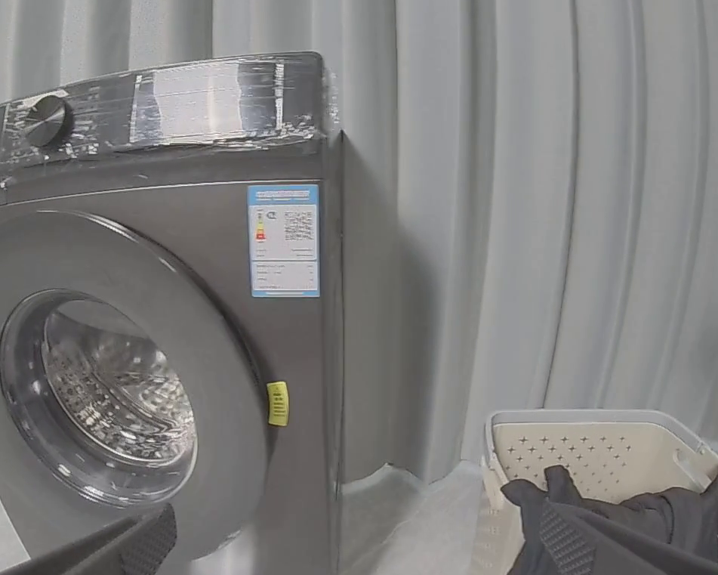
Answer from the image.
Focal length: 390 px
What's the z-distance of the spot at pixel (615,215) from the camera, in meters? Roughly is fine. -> 0.78 m
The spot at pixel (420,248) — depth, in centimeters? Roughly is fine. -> 84 cm
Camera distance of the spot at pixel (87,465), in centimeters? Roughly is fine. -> 47 cm
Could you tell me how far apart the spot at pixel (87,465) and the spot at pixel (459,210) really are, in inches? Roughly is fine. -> 31 in
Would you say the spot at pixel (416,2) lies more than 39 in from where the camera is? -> nope
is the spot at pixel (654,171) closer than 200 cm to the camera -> yep
